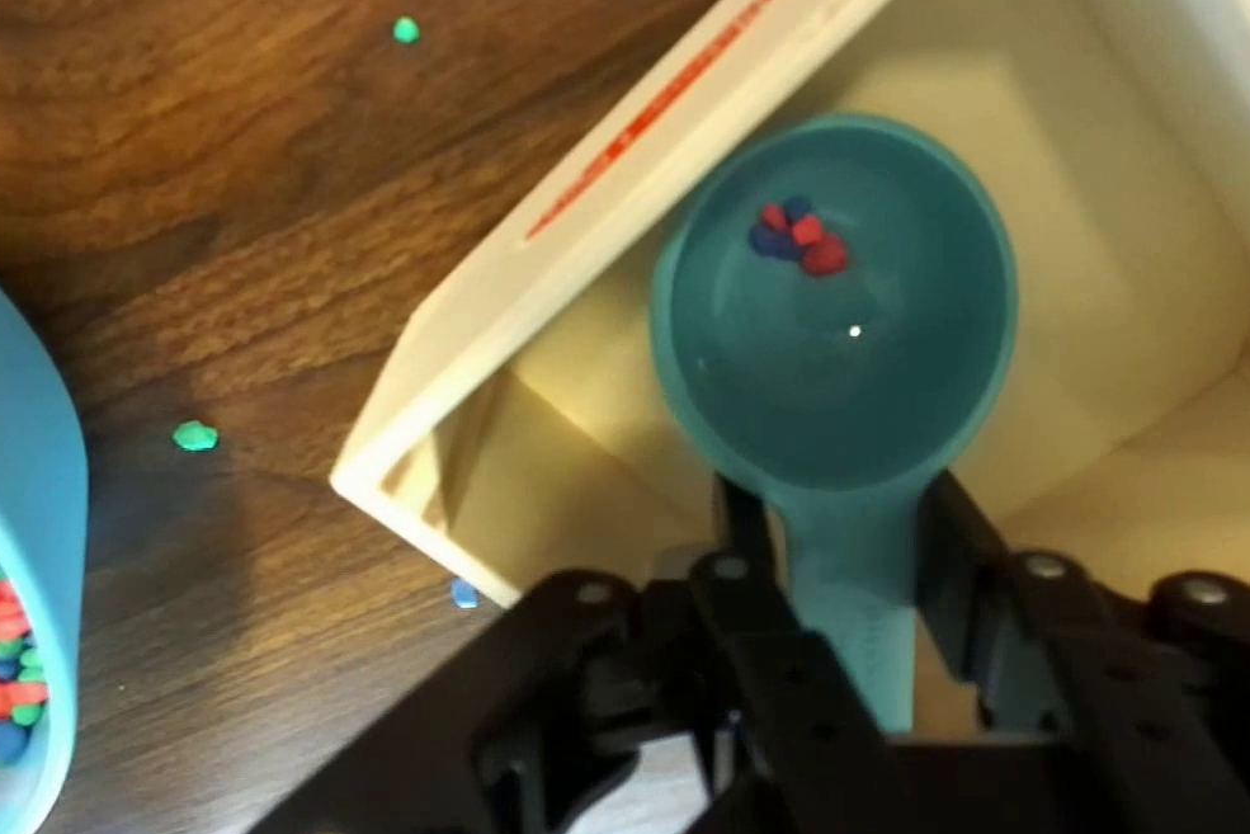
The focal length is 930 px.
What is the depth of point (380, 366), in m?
0.195
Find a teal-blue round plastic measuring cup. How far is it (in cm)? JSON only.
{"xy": [831, 376], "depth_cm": 16.7}
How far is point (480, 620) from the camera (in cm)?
23.5
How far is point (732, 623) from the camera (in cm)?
11.1
